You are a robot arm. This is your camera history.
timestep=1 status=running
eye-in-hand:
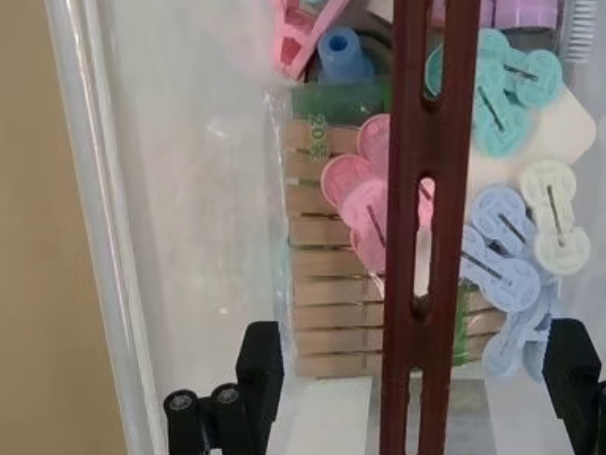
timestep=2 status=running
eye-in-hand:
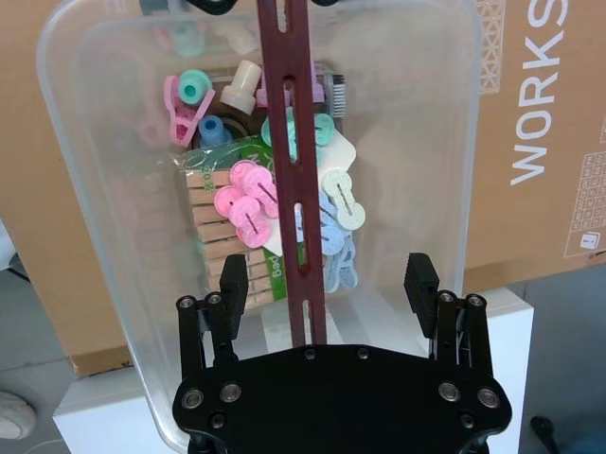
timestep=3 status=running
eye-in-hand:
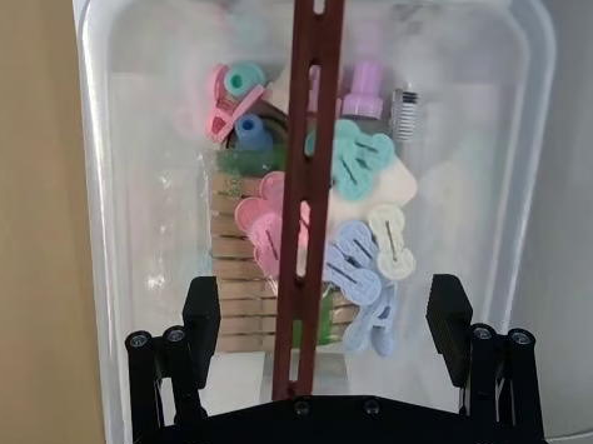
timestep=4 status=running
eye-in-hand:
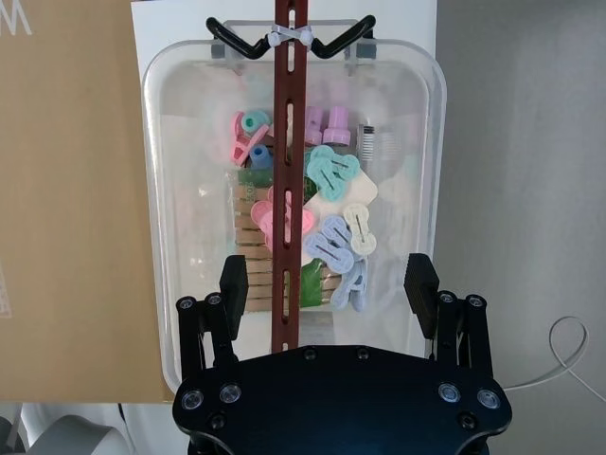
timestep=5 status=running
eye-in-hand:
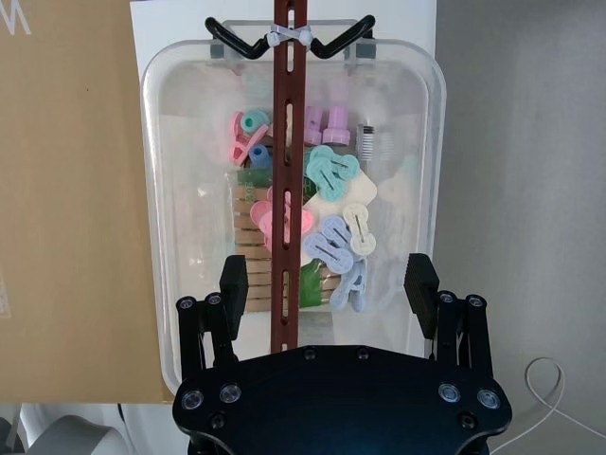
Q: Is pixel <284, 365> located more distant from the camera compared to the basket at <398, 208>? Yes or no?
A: no
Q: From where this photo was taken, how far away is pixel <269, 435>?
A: approximately 99 millimeters
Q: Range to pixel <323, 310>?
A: approximately 402 millimeters
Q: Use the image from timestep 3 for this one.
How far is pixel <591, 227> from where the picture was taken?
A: approximately 947 millimeters
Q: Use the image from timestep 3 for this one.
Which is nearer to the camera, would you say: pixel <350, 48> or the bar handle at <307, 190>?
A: the bar handle at <307, 190>
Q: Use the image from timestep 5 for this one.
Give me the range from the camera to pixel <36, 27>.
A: approximately 406 millimeters
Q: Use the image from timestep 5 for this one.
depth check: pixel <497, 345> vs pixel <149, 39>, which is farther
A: pixel <497, 345>
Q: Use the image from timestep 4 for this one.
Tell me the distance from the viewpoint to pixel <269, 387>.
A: approximately 112 millimeters
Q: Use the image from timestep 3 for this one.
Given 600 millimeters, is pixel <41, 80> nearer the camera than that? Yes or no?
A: yes
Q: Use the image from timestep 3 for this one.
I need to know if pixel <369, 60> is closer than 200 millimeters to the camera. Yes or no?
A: no
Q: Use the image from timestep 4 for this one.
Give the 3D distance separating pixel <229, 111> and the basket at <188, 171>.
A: approximately 75 millimeters
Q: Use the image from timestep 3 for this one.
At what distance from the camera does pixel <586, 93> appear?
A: approximately 879 millimeters
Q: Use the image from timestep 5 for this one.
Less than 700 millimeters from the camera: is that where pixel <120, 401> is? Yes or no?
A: yes
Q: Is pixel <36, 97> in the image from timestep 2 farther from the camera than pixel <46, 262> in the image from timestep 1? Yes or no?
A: no
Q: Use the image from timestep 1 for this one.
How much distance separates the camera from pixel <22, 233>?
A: approximately 418 millimeters
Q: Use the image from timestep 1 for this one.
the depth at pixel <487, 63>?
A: approximately 263 millimeters
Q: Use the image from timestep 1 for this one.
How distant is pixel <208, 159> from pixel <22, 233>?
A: approximately 162 millimeters
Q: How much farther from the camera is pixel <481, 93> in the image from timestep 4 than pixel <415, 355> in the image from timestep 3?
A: 499 millimeters
